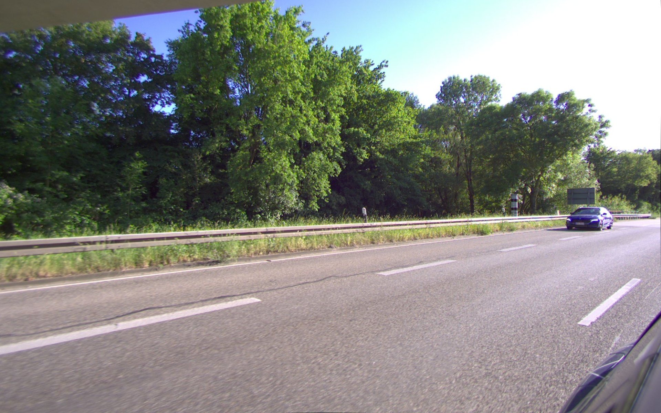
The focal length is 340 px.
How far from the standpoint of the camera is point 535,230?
1911cm

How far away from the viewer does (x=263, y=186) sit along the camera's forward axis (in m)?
20.8

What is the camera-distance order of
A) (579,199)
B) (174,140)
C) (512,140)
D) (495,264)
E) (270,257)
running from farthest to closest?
(579,199) → (512,140) → (174,140) → (270,257) → (495,264)

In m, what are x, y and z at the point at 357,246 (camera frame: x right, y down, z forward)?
(1.07, 1.44, 11.55)

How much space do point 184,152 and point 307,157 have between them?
347 inches

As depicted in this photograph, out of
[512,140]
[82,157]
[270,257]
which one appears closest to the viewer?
[270,257]

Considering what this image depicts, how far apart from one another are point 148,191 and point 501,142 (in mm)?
29782

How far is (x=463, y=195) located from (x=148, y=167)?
155ft

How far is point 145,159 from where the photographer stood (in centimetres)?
2102

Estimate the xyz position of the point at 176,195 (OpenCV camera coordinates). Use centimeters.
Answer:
(-852, -38, 1941)

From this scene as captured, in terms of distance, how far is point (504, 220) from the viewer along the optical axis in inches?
753

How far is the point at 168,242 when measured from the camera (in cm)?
834

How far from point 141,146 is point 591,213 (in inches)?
1146

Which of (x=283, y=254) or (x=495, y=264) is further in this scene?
(x=283, y=254)

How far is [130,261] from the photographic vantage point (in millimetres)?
7594

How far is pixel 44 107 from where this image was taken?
17523 mm

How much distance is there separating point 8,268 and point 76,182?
12552 millimetres

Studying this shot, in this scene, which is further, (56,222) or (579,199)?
(579,199)

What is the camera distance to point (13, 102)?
17148 mm

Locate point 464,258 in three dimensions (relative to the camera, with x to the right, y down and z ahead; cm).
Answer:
(368, 144, 905)

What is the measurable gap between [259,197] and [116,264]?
43.6 ft

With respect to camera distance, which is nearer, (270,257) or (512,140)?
(270,257)

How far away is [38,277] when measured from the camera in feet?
21.5
